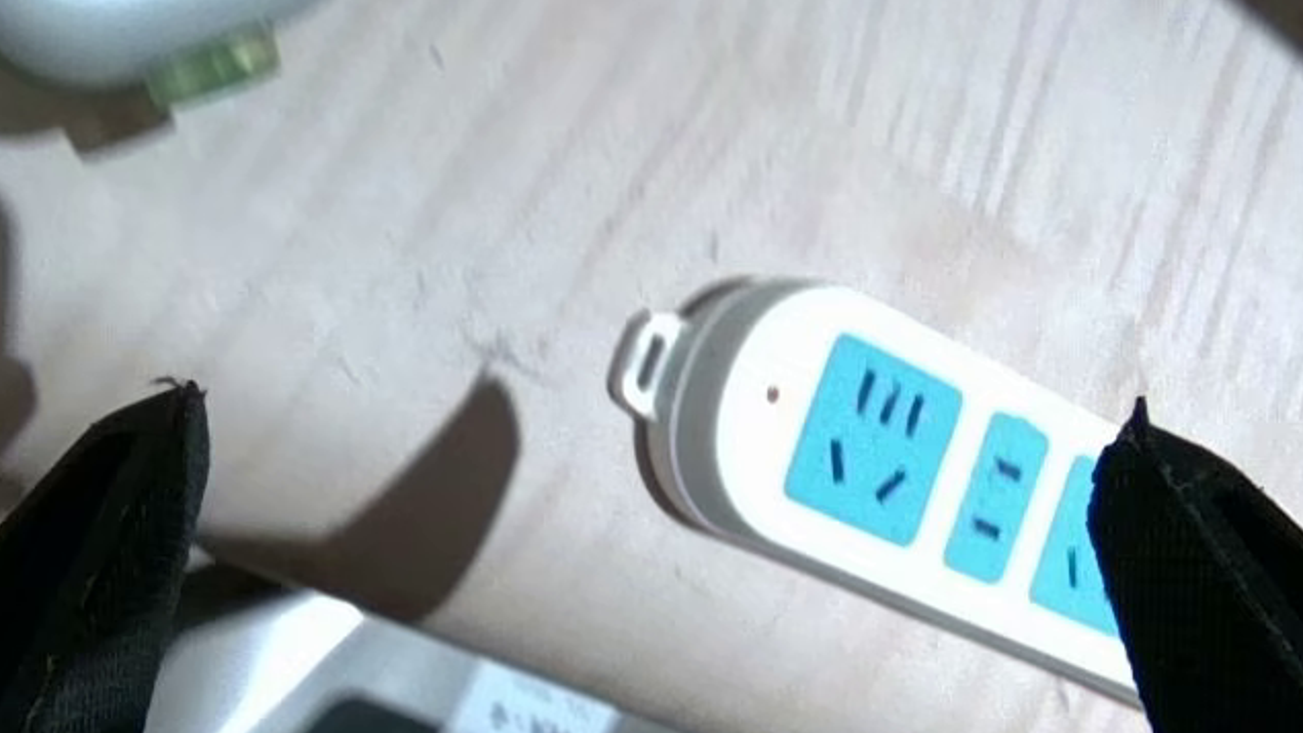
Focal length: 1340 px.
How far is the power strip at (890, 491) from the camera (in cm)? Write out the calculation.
Physical span ≈ 5.3 cm
Edges: (852, 585), (951, 342)
Span in the image = √((951 − 852)² + (585 − 342)²) = 262 px
Depth = focal length × physical span / span in the image = 1340 × 5.3 / 262 = 27.1 cm
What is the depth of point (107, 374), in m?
0.230
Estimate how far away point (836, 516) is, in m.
0.256
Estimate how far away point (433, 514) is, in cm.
26.0
